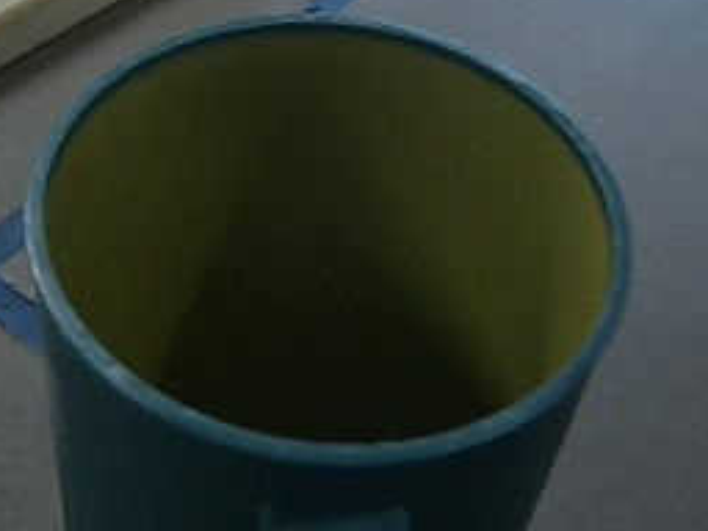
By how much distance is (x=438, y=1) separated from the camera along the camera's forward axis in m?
0.375

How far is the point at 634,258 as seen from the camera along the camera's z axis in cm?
31.1

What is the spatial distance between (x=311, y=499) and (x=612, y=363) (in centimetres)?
14.7

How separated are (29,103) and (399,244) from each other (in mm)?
138

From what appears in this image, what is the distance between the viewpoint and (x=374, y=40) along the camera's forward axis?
203 millimetres

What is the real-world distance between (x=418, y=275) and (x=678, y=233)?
0.372ft

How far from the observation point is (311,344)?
24.6 centimetres

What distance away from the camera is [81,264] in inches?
7.68

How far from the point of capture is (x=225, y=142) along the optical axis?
212mm

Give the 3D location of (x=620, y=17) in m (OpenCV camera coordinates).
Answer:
(0.079, -0.074, 0.380)

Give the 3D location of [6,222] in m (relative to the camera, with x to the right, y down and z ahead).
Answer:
(-0.080, -0.010, 0.295)

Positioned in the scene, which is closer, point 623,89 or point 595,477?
point 595,477

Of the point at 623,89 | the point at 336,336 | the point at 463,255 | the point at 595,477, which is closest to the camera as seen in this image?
the point at 463,255

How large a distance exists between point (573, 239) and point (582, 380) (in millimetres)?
34

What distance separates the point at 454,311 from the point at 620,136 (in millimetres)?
132

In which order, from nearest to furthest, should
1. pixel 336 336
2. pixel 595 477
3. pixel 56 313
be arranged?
pixel 56 313 < pixel 336 336 < pixel 595 477

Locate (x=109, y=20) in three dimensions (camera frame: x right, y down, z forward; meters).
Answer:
(-0.068, -0.068, 0.351)

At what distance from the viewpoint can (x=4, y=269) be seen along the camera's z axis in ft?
0.938

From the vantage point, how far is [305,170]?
0.722 ft

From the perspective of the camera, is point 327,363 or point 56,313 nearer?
point 56,313

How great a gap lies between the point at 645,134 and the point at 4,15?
17.1cm

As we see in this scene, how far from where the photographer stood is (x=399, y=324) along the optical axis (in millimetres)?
238

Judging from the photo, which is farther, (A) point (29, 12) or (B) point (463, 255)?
(A) point (29, 12)
